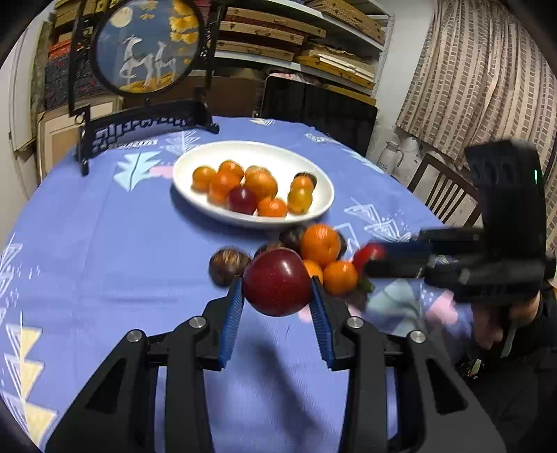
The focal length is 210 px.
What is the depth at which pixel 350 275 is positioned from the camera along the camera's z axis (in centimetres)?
20.3

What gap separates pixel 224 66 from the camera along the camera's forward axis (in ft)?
3.45

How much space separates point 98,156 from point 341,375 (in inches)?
23.12

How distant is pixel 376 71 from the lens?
134.7 cm

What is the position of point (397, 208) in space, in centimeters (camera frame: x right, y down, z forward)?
(26.4, -4.6, 41.0)

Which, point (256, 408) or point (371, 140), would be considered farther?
point (371, 140)

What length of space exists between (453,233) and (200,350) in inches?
8.12

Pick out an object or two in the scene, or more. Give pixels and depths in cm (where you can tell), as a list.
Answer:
- black stand (146, 45)
- wooden chair (442, 188): 70.0 cm
- white oval plate (313, 167): 39.2 cm
- dark red plum (277, 283): 10.1 cm

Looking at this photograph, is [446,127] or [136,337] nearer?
[136,337]

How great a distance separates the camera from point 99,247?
0.615 ft

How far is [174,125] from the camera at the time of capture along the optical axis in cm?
50.5

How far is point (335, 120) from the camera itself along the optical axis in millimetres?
1401

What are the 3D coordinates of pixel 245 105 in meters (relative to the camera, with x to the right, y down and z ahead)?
(-0.192, -0.791, 1.194)

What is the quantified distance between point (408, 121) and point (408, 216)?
136.1 centimetres

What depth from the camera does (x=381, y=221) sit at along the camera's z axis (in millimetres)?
362

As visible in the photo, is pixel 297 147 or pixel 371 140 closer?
pixel 297 147

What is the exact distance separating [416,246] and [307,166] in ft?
0.99

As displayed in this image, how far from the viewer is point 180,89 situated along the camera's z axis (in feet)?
3.18
